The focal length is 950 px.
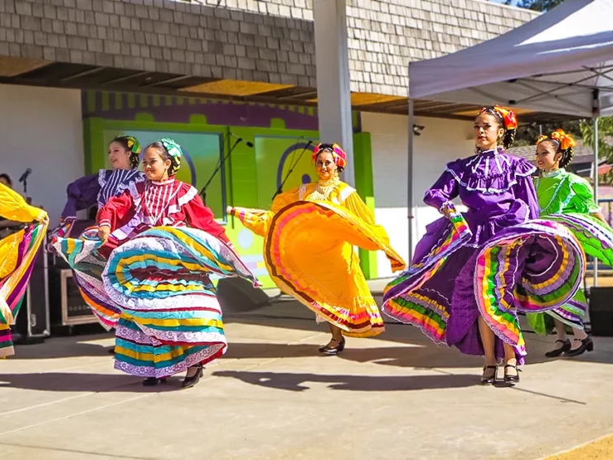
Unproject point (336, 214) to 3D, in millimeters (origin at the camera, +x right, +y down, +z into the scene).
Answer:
(215, -111, 6857)

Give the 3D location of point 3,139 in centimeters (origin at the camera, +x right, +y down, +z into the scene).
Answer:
(-353, -106, 1091)

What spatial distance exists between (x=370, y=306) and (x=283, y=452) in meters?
3.05

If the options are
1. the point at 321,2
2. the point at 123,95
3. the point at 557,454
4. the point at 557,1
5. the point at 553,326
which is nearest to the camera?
the point at 557,454

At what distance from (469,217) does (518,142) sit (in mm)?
22789

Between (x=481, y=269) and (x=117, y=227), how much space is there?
7.93 feet

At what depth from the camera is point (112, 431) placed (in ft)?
15.6

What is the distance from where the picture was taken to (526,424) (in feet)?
15.2

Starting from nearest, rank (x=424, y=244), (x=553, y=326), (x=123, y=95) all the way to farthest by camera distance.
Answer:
1. (x=424, y=244)
2. (x=553, y=326)
3. (x=123, y=95)

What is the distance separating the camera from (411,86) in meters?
9.34

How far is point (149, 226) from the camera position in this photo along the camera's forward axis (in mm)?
6113

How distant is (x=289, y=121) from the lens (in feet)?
47.2

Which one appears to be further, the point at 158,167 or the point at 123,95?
the point at 123,95

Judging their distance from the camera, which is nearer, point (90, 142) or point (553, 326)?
point (553, 326)

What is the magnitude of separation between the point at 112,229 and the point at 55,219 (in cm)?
531

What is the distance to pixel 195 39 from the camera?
36.3ft

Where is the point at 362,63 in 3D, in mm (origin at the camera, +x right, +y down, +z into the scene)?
(778, -2299, 13127)

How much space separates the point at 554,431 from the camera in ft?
14.7

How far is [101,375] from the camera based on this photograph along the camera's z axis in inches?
264

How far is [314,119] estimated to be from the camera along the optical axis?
48.5 ft

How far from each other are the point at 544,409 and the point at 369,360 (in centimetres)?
215

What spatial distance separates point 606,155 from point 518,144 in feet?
34.5

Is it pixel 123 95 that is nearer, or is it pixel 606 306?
pixel 606 306
